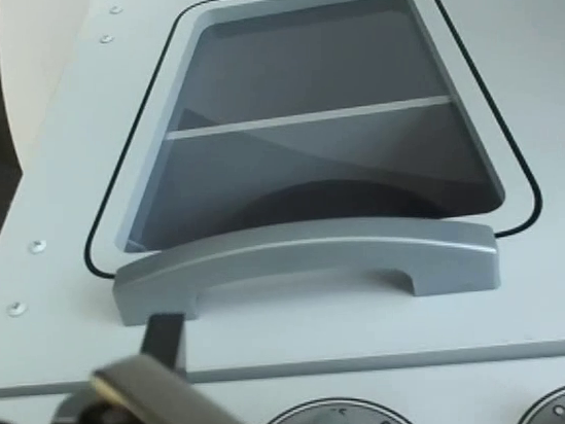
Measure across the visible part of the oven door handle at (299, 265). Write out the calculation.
Real size ≈ 12.1 cm
Edge pixels: (113, 284), (496, 245)
Size in pixels = √((496 − 113)² + (284 − 245)²) = 385 px
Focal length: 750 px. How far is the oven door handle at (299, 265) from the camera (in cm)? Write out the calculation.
Depth = focal length × real size ÷ size in pixels = 750 × 12.1 ÷ 385 = 23.6 cm
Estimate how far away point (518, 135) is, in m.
0.284
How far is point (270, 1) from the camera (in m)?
0.400
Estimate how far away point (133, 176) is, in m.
0.316
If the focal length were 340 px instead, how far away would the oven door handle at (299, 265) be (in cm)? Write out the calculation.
Depth = focal length × real size ÷ size in pixels = 340 × 12.1 ÷ 385 = 10.7 cm
